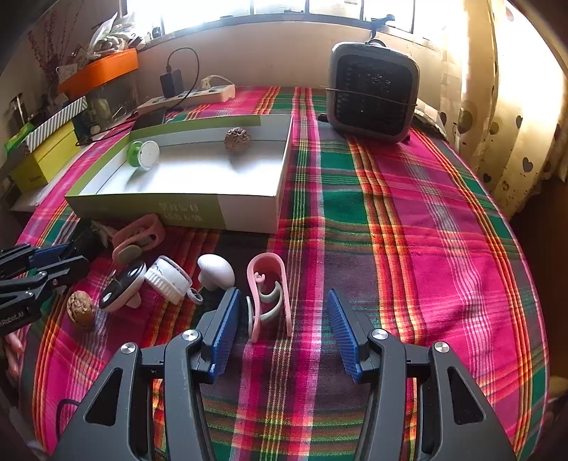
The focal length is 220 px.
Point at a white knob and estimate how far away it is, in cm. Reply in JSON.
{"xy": [215, 271], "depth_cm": 11.3}
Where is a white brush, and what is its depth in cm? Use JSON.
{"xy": [167, 278], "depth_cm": 10.8}
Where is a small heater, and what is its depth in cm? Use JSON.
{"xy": [371, 92], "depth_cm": 20.6}
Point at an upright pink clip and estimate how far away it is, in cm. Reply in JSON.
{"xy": [252, 282], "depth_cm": 11.8}
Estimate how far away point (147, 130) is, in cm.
23.6
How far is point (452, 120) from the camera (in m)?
0.333
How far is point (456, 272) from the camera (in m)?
0.131
